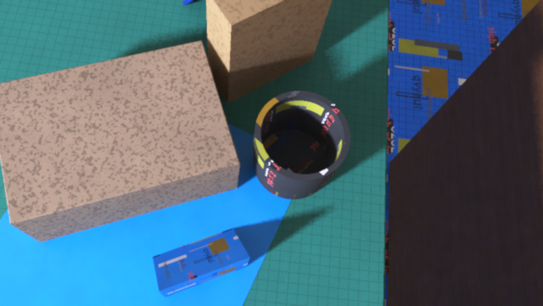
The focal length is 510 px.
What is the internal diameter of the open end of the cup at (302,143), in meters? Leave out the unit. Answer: 0.07
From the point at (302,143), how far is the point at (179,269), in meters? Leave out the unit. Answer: 0.16
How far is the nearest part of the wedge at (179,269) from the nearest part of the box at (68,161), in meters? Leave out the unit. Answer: 0.03
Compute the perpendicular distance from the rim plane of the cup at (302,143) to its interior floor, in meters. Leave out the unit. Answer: 0.06
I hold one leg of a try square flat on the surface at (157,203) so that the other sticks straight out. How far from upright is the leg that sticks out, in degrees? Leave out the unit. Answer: 90
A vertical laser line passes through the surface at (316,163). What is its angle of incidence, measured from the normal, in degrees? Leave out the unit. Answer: 0
